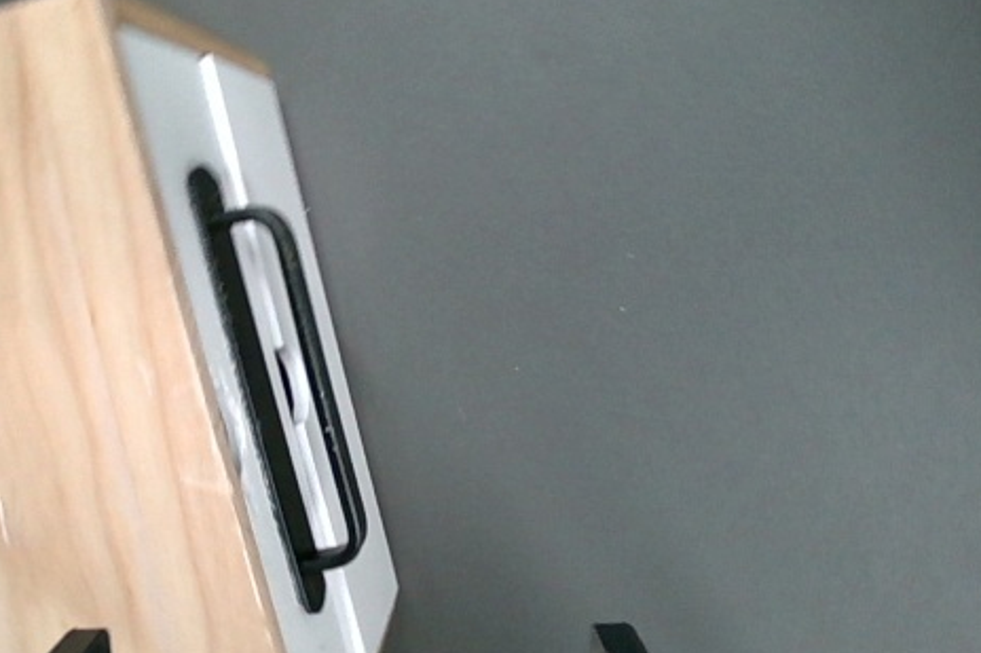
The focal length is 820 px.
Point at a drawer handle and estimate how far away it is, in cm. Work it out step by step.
Position in the image: (218, 222)
Endpoints: (240, 207), (336, 566)
Span in the image = sqrt((336 - 240)^2 + (566 - 207)^2) = 372 px
True span: about 16.6 cm
Depth = focal length * true span / span in the image = 820 * 16.6 / 372 = 36.6 cm
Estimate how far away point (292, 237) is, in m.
0.35
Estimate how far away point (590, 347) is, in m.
0.50
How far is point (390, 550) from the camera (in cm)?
54.4
